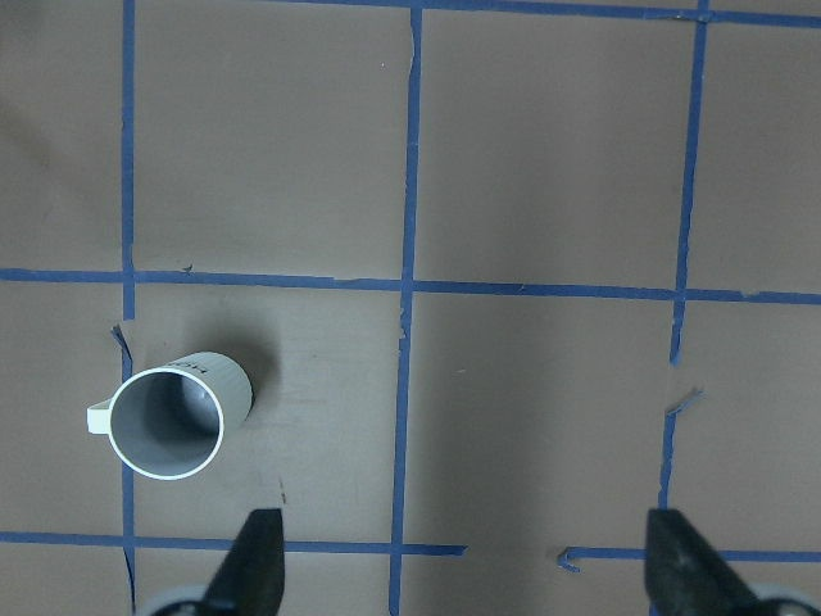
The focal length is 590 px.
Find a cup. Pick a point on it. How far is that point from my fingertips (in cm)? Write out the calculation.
Where the fingertips would meet: pixel (459, 523), depth ≈ 16.0 cm
Cup: pixel (167, 420), depth ≈ 51.2 cm
Forward = object depth - fingertip depth = 51.2 - 16.0 = 35.2 cm
Right of the fingertips ≈ -22.6 cm
Down from the fingertips ≈ 3.9 cm
Straight-line distance = √(forward² + right² + down²) = √(35.2² + (-22.6)² + 3.9²) = 42.0 cm
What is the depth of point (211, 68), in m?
0.50
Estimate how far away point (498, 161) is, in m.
0.51
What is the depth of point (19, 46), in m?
0.50
